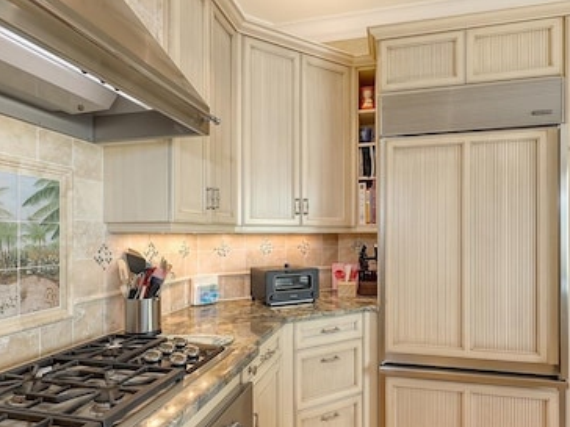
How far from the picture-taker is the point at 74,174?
5.08 ft

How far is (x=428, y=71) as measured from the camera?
2.34m

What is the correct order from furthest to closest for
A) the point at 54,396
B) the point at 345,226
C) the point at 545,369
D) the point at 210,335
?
1. the point at 345,226
2. the point at 545,369
3. the point at 210,335
4. the point at 54,396

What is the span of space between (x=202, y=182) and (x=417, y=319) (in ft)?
4.41

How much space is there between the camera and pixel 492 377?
2103mm

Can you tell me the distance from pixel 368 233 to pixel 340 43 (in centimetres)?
130

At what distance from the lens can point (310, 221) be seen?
101 inches

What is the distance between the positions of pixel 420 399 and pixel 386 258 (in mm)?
784

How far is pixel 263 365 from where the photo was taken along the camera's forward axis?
171 cm

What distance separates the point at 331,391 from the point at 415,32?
6.48 ft

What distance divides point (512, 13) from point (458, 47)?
0.95 ft

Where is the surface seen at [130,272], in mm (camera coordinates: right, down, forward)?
(-622, 245, 1736)

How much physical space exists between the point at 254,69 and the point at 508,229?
160cm

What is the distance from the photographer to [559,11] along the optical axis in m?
2.14

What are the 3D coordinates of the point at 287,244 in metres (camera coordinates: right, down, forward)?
(0.02, 0.22, 2.90)

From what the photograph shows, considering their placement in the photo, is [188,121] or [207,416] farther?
[188,121]

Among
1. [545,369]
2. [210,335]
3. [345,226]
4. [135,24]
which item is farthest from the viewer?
[345,226]

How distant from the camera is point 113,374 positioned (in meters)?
1.16

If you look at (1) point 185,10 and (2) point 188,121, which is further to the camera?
(1) point 185,10

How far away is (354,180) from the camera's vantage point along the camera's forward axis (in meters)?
2.75

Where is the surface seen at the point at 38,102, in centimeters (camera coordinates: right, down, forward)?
(-74, -33, 133)

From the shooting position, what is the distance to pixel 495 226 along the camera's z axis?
217 cm

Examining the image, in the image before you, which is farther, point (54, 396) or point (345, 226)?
point (345, 226)
